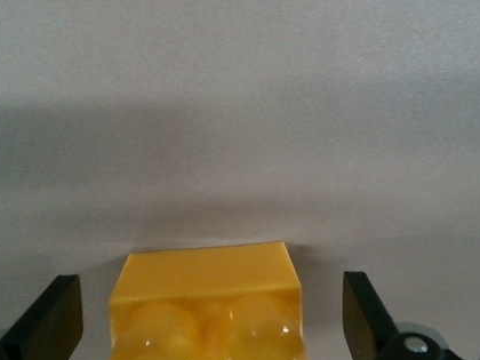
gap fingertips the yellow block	2 centimeters
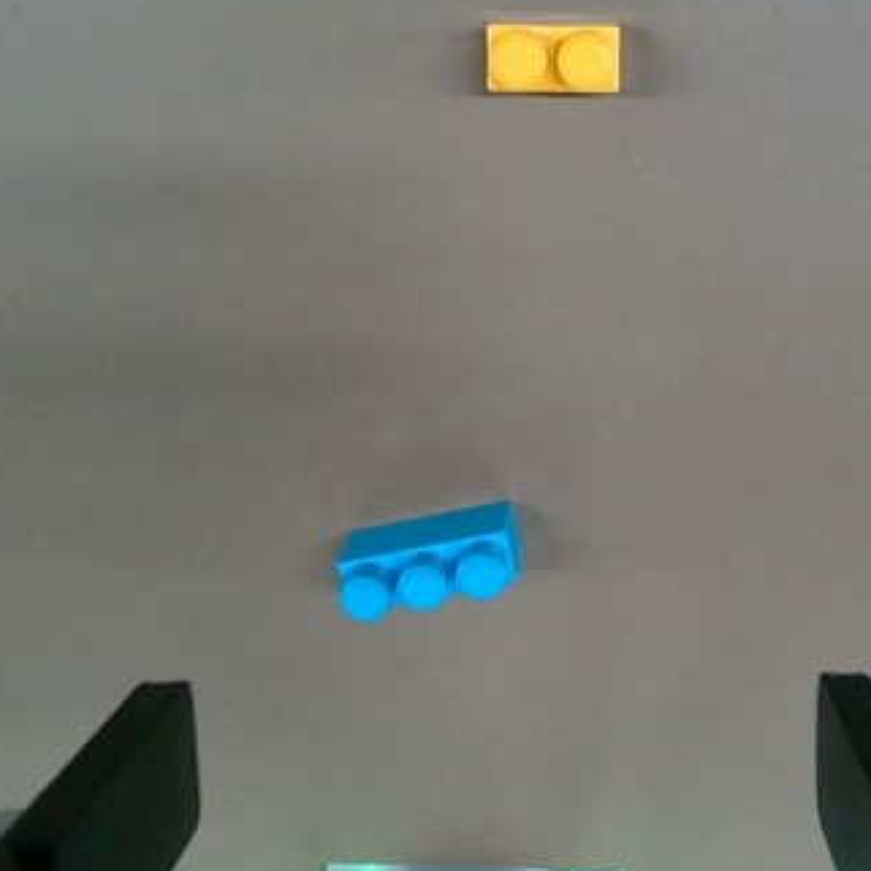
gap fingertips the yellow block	36 centimeters
